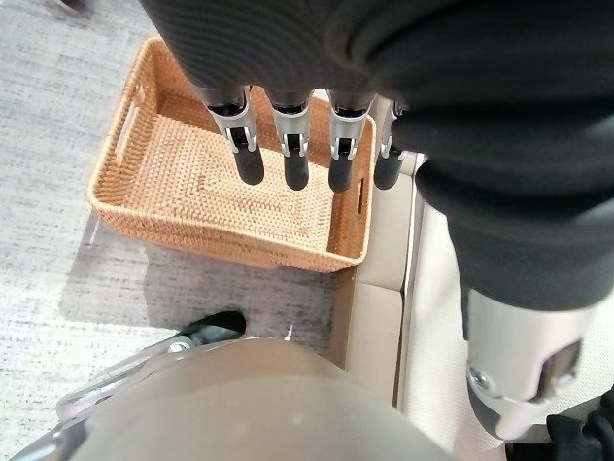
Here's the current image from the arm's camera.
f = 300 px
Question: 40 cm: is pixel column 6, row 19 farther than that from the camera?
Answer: yes

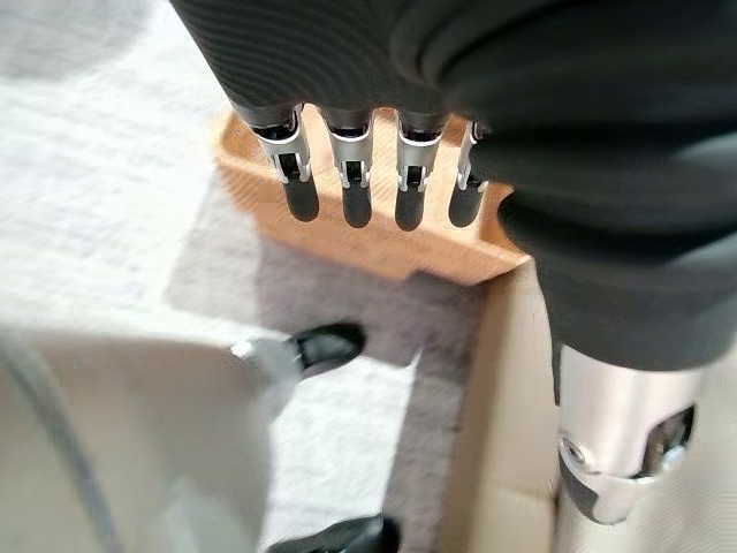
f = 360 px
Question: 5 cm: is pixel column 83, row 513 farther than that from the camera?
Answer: yes

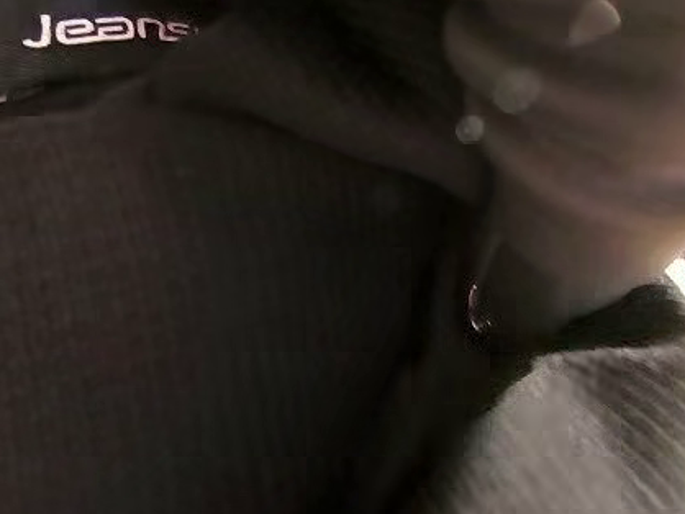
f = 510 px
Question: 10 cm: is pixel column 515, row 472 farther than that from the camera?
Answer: no

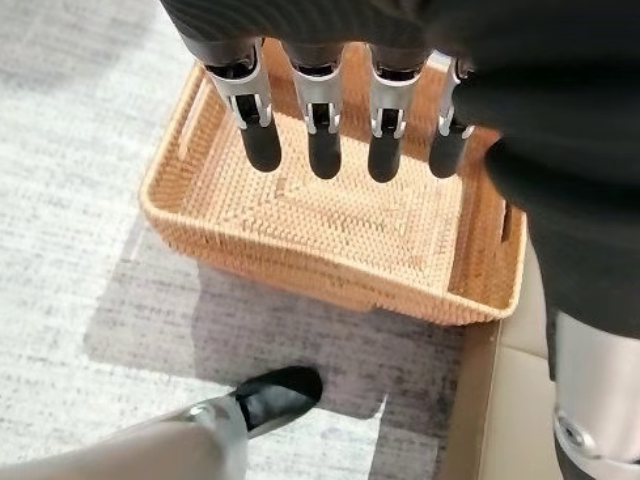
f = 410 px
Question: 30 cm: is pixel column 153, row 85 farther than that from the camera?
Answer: yes

